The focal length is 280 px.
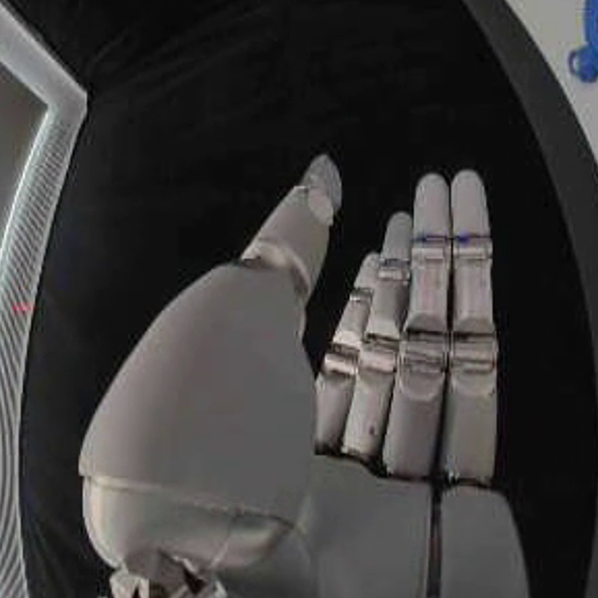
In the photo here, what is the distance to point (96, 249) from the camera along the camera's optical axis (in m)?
0.81

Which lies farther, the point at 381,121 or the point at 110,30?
the point at 110,30

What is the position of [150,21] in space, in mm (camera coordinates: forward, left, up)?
(957, 688, 1050)

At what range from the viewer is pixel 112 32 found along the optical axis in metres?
0.94

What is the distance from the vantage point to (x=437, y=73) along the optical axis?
0.63 metres

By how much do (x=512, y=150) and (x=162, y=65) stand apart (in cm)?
132.1

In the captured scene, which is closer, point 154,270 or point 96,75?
point 154,270

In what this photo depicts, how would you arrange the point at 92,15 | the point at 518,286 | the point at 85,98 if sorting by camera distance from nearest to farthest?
the point at 518,286, the point at 92,15, the point at 85,98

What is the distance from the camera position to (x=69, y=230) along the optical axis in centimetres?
89.8

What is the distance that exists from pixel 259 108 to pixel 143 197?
0.43 m

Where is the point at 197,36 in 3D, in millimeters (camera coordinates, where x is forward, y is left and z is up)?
(970, 431, 920)

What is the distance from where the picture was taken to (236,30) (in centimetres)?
90.0

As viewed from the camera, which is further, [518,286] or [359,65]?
[359,65]

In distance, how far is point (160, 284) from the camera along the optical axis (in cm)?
70.4

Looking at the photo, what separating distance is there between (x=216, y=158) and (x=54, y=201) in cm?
92.1

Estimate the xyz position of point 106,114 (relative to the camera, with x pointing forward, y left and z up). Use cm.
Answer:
(103.9, 91.4, 70.9)

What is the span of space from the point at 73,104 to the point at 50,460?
54.63 inches

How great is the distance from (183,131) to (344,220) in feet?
2.03

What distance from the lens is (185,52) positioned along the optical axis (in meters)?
0.96

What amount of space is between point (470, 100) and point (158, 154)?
958mm

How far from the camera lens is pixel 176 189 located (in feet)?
2.52

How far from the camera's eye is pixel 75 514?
1.951 feet

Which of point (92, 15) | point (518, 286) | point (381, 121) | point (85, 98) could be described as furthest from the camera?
point (85, 98)
